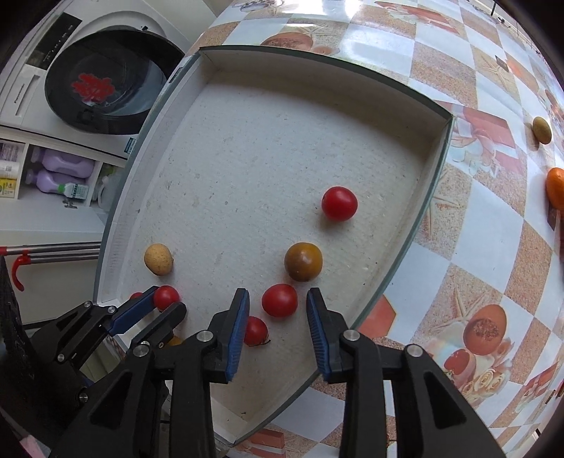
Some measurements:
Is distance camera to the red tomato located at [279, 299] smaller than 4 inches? no
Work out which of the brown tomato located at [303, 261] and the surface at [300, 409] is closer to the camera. the brown tomato located at [303, 261]
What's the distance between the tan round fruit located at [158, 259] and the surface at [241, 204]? about 3.0 inches
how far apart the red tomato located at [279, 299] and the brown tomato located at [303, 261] about 1.1 inches
